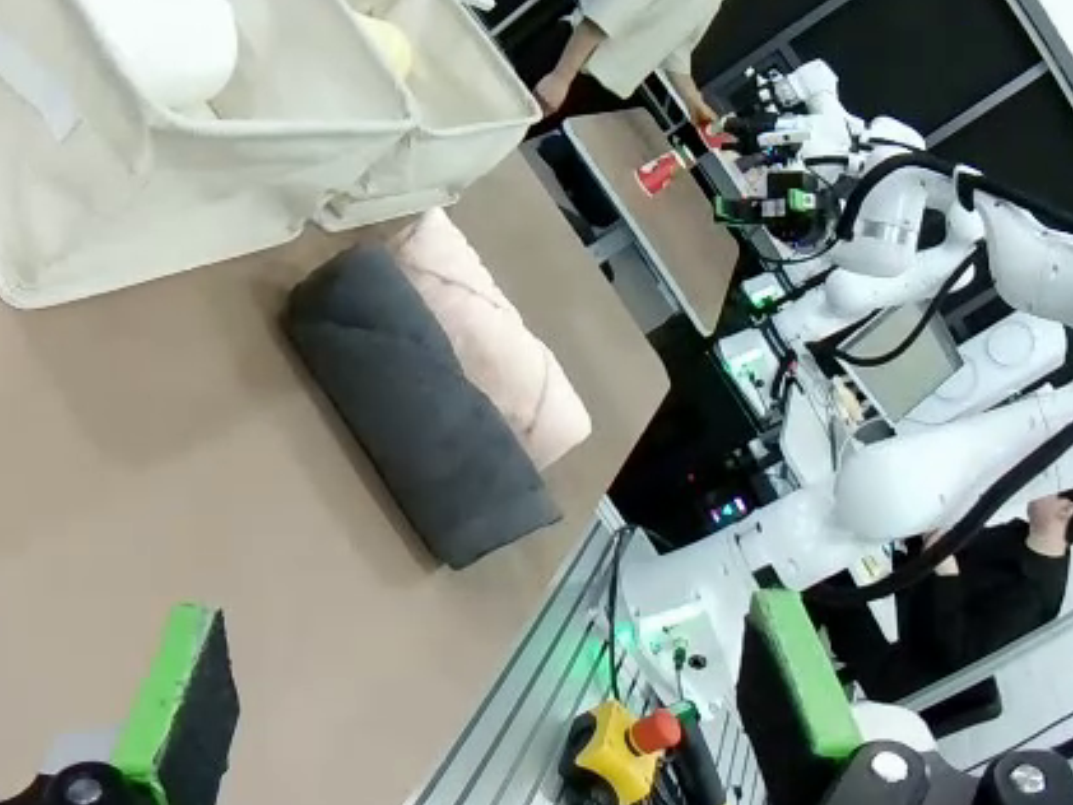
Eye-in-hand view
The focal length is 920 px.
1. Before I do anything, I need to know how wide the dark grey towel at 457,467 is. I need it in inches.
3.0 inches
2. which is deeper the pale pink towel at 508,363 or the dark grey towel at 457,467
the pale pink towel
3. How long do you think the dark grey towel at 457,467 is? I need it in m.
0.202 metres
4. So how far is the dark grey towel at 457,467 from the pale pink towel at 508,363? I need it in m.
0.157 metres
